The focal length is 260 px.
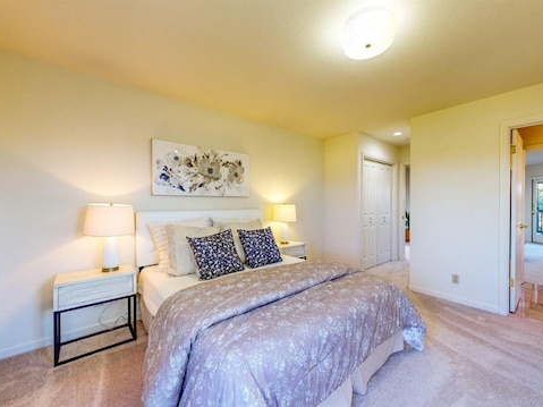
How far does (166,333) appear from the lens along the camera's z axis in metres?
1.49

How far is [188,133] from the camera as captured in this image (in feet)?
10.3

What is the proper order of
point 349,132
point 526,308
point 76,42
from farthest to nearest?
point 349,132 > point 526,308 > point 76,42

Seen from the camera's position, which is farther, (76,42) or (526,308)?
(526,308)

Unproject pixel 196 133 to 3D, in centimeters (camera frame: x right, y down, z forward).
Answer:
(-86, -83, 320)

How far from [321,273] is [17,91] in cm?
284

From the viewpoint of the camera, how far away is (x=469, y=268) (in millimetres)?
2845

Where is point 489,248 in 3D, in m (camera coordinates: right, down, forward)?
(2.43, 0.51, 2.70)

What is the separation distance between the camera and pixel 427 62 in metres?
2.05

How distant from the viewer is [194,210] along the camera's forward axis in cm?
312

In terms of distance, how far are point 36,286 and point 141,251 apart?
2.55 feet

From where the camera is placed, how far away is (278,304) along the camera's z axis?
1580mm

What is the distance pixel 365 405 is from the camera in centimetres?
153

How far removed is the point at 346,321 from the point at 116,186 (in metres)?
2.44

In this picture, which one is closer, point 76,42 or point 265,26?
point 265,26

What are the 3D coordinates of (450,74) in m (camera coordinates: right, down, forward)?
(1.62, -1.16, 2.21)

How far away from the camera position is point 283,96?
2.87 m

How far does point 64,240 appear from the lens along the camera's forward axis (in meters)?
2.46

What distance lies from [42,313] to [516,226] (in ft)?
15.4

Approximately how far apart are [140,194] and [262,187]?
1.57m

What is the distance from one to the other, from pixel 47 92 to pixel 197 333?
2454mm

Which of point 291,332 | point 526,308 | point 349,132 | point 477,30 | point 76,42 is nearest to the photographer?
point 291,332

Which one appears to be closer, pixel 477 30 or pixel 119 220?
pixel 477 30
